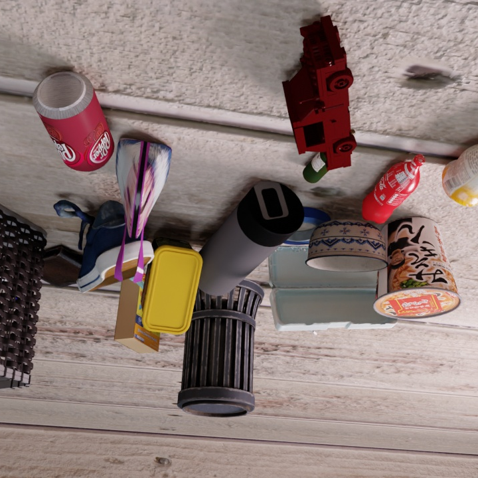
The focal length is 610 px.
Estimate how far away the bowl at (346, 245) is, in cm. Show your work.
Opposite edges: (308, 245), (386, 245)
Real size ≈ 11.1 cm
Apparent size = 386 - 308 = 78 px
Depth = focal length * real size / apparent size = 610 * 11.1 / 78 = 86.8 cm
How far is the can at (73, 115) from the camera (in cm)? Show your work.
Opposite edges: (52, 74), (99, 168)
Real size ≈ 11.7 cm
Apparent size = sqrt((99 - 52)^2 + (168 - 74)^2) = 105 px
Depth = focal length * real size / apparent size = 610 * 11.7 / 105 = 68.0 cm
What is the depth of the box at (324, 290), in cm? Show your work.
Opposite edges: (273, 320), (396, 320)
Real size ≈ 18.9 cm
Apparent size = 396 - 273 = 123 px
Depth = focal length * real size / apparent size = 610 * 18.9 / 123 = 93.7 cm
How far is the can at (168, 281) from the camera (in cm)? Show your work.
Opposite edges: (181, 241), (163, 333)
Real size ≈ 14.7 cm
Apparent size = sqrt((181 - 163)^2 + (333 - 241)^2) = 94 px
Depth = focal length * real size / apparent size = 610 * 14.7 / 94 = 95.4 cm
